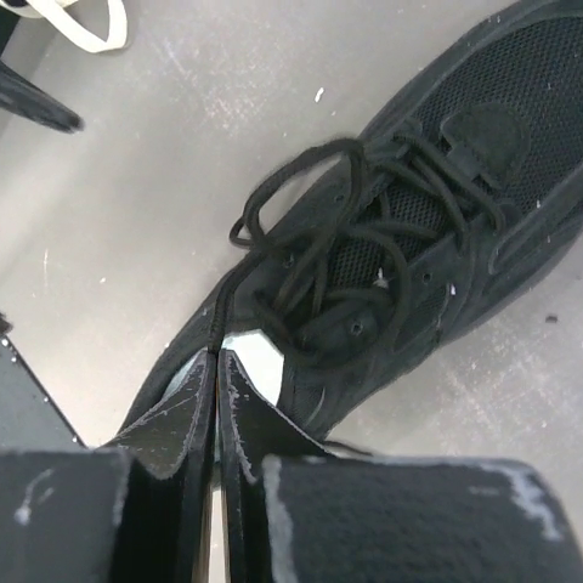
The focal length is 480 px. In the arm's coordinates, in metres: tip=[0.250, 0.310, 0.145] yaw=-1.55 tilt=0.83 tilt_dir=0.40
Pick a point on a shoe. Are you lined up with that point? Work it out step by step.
Shoe: at (446, 209)
Spot straight below the gripper: (246, 342)
Error right in the picture: about 0.066 m
Error up in the picture: about 0.049 m
Picture right, in the arm's axes = (cos(yaw), sin(yaw)) = (cos(-1.55), sin(-1.55)) = (0.021, -1.000)
Picture up, in the arm's axes = (-sin(yaw), cos(yaw)) = (1.000, 0.021)
Move = error right * picture right + error up * picture up = 0.066 * (0.021, -1.000) + 0.049 * (1.000, 0.021) = (0.050, -0.065) m
Goal = tip + move = (0.250, 0.310) + (0.050, -0.065) = (0.300, 0.245) m
Distance to move = sqrt(0.050^2 + (-0.065)^2) = 0.082 m
Lined up (within 0.02 m)? 0.082 >= 0.02, so no
